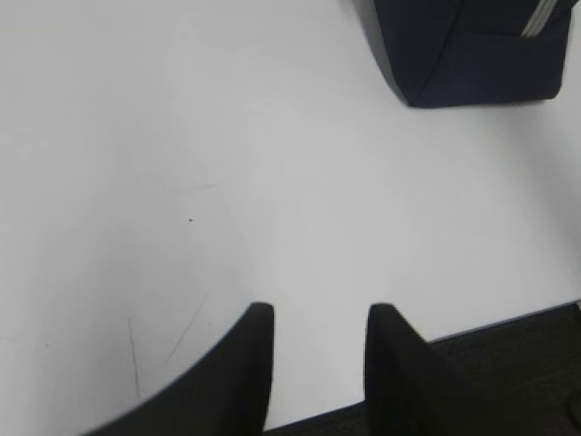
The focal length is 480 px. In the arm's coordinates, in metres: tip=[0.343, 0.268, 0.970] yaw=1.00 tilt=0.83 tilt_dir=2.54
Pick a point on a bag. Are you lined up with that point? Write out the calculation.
Bag: pixel (456, 51)
Where the gripper would land if it went straight down: (308, 421)
Error right in the picture ≈ 0.109 m
Error up in the picture ≈ 0.259 m
Picture right, in the arm's axes = (cos(yaw), sin(yaw)) = (cos(1.00), sin(1.00)) = (0.540, 0.841)
Picture up, in the arm's axes = (-sin(yaw), cos(yaw)) = (-0.841, 0.540)
Move = error right * picture right + error up * picture up = 0.109 * (0.540, 0.841) + 0.259 * (-0.841, 0.540) = (-0.159, 0.232) m
Goal = tip + move = (0.343, 0.268) + (-0.159, 0.232) = (0.184, 0.500) m
Length of the move = sqrt((-0.159)^2 + 0.232^2) = 0.281 m
Lined up (within 0.02 m)? 0.281 >= 0.02, so no
